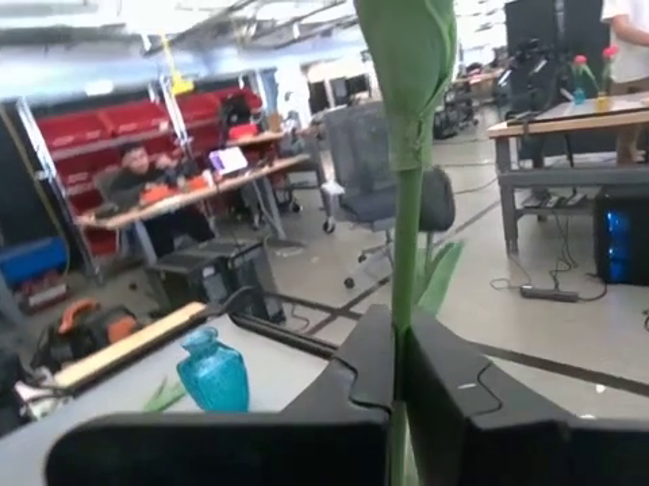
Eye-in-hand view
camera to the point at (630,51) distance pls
2.361 m

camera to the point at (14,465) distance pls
0.601 m

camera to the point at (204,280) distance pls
2.360 m

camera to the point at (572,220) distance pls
2.875 m

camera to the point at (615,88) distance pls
2.481 m

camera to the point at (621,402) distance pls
1.432 m

